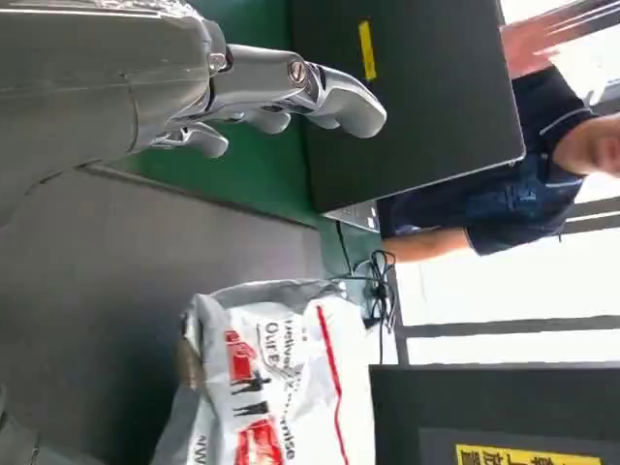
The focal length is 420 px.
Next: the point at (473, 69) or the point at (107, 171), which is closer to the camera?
point at (107, 171)

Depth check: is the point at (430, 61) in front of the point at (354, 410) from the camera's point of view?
no

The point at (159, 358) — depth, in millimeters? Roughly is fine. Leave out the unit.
214

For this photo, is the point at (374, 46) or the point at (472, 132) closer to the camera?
point at (472, 132)

